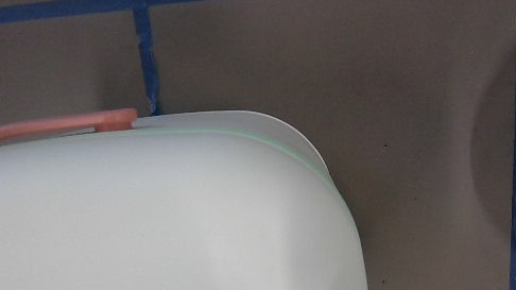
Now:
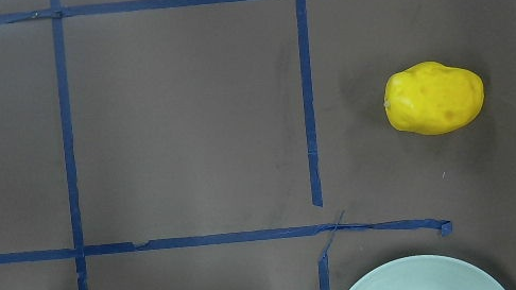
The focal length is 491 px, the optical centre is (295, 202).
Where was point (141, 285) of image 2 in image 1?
[239, 53]
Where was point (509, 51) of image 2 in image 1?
out of view
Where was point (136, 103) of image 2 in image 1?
out of view
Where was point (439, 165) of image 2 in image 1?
out of view
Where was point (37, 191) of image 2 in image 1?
out of view
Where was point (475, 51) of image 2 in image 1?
out of view
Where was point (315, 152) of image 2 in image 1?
out of view
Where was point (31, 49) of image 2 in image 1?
out of view
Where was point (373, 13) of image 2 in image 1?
out of view
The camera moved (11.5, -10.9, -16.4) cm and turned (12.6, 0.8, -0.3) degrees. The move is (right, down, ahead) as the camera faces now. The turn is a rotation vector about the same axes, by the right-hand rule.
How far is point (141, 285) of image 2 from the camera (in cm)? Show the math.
In image 1: (239, 53)
Lens distortion: small
Without the rotation = (239, 53) rotated by (-12.6, -0.8, 0.3) degrees = (235, 165)
Parallax in y = 165 - 285 = -120 px
Pixels from centre = 165 - 202 = -37 px
Depth = (focal length * move down - pixels from centre * move ahead) / parallax = (491 * (-10.9) - (-37) * (-16.4)) / (-120) = (-5351.9 - 606.8) / (-120) = -5958.7 / (-120) = 49.7 cm
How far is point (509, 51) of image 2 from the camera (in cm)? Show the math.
In image 1: out of view, so can't triangulate
Depth by eye ≈ 48.4 cm
